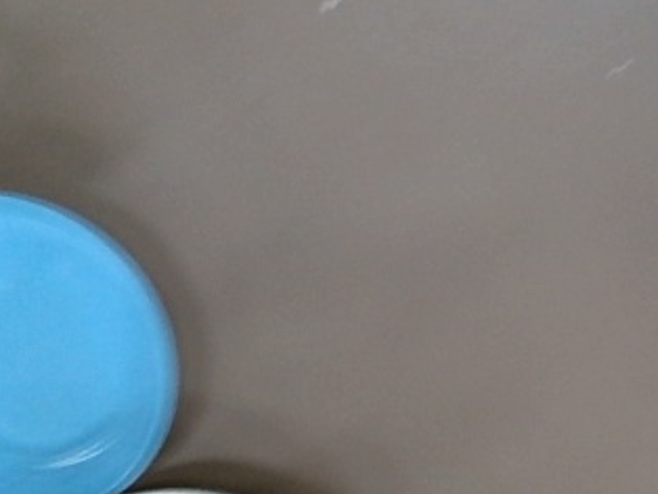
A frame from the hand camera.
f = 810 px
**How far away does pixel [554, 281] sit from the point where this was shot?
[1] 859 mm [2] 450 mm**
[2] 450 mm

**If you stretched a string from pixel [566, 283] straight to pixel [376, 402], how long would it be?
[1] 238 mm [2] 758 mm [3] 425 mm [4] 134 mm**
[4] 134 mm

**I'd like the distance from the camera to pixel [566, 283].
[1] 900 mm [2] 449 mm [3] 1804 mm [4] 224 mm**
[2] 449 mm

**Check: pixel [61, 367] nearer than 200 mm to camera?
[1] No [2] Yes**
[1] No

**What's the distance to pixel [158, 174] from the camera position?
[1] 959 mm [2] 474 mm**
[2] 474 mm

